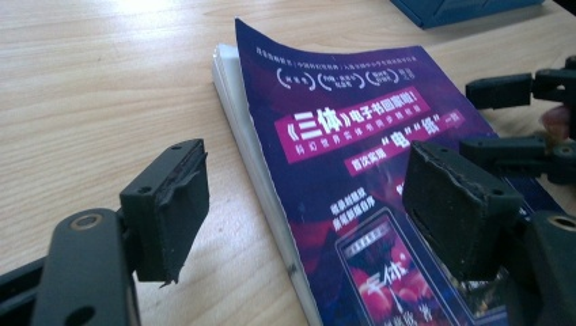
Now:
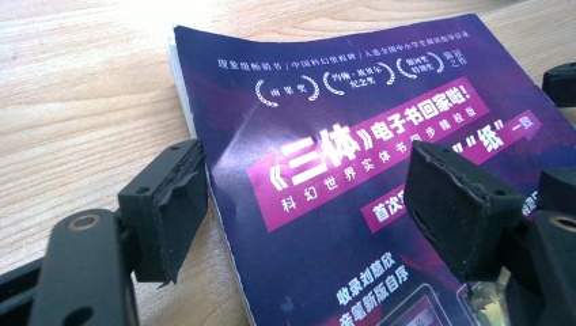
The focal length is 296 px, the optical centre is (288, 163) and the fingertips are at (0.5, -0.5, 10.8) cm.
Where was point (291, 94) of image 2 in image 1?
[298, 83]
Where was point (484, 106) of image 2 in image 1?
[426, 105]
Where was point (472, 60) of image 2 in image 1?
[418, 76]
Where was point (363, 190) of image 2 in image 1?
[345, 150]
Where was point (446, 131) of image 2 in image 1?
[400, 119]
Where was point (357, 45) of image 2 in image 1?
[339, 60]
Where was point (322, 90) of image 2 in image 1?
[317, 85]
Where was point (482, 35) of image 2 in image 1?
[426, 60]
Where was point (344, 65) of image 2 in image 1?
[331, 72]
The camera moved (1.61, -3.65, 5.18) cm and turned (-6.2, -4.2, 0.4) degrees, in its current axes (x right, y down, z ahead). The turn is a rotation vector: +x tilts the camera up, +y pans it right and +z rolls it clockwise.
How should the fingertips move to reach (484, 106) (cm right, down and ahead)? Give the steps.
Same point in image 1: (426, 105)
Lens distortion: small
Without the rotation = (426, 105) rotated by (6.2, 4.2, -0.4) degrees = (457, 67)
Shift in y = 67 - 106 = -39 px
Pixels from centre = 67 - 163 = -96 px
Depth = (focal length × move down - pixels from centre × move ahead) / shift = (296 × (-3.65) - (-96) × 5.18) / (-39) = (-1080.4 - (-497.28)) / (-39) = -583.12 / (-39) = 15.0 cm
Right of the camera = (x - centre x) × depth / focal length = (484 - 288) × 15.0 / 296 = 9.9 cm
Down from the camera = (y - centre y) × depth / focal length = (106 - 163) × 15.0 / 296 = -2.9 cm
From the fingertips = (right, down, depth) - fingertips = (9.9, -2.9, 15.0) - (0.5, -0.5, 10.8) = (9.4, -2.4, 4.2) cm
Between the fingers? no
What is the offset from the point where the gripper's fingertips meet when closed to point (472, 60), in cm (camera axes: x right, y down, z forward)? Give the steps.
Same point in image 1: (418, 76)
Lens distortion: small
Without the rotation = (418, 76) rotated by (6.2, 4.2, -0.4) degrees = (450, 35)
Shift in y = 35 - 60 = -25 px
Pixels from centre = 35 - 163 = -128 px
Depth = (focal length × move down - pixels from centre × move ahead) / shift = (296 × (-3.65) - (-128) × 5.18) / (-25) = (-1080.4 - (-663.04)) / (-25) = -417.36 / (-25) = 16.7 cm
Right of the camera = (x - centre x) × depth / focal length = (472 - 288) × 16.7 / 296 = 10.4 cm
Down from the camera = (y - centre y) × depth / focal length = (60 - 163) × 16.7 / 296 = -5.8 cm
From the fingertips = (right, down, depth) - fingertips = (10.4, -5.8, 16.7) - (0.5, -0.5, 10.8) = (9.9, -5.3, 5.9) cm
Between the fingers? no
